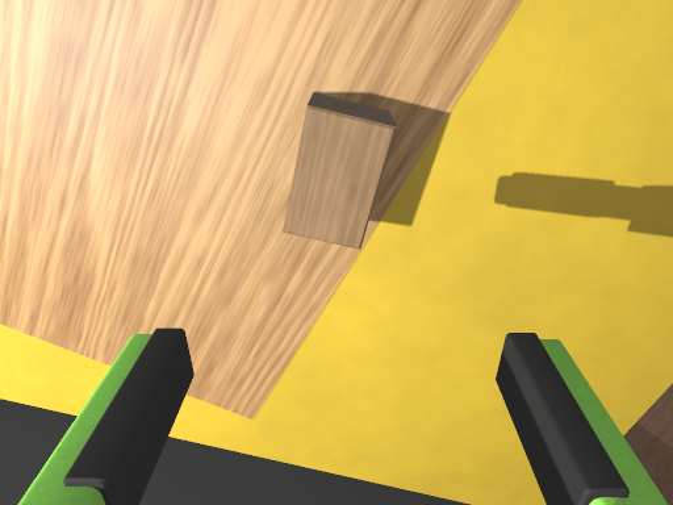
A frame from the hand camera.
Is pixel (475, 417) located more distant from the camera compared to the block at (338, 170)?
yes
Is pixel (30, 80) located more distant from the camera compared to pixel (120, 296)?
no
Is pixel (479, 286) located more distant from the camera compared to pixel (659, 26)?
yes
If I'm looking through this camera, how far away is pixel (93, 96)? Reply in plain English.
Its depth is about 23.4cm.
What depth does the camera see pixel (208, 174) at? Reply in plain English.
Roughly 25.3cm.
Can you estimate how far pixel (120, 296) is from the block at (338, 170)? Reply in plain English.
It's about 18.7cm.
